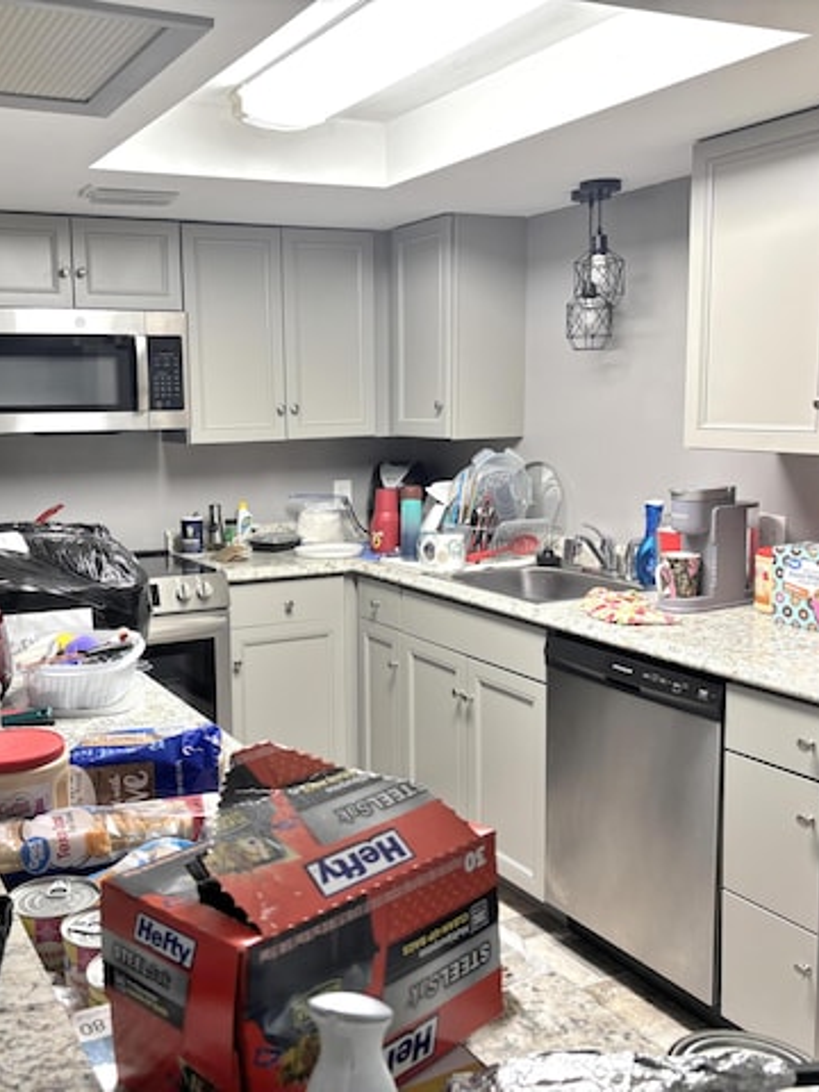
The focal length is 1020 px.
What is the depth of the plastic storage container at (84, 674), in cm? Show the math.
Opposite edges: (24, 672), (138, 672)
True size ≈ 20.3 cm
Apparent size = 138 - 24 = 114 px
Distance from the camera = focal length * true size / apparent size = 1020 * 20.3 / 114 = 181.6 cm
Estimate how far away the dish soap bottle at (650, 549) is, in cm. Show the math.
Opposite edges: (653, 499), (642, 588)
True size ≈ 26.6 cm
Apparent size = sqrt((653 - 642)^2 + (588 - 499)^2) = 90 px
Distance from the camera = focal length * true size / apparent size = 1020 * 26.6 / 90 = 301.5 cm
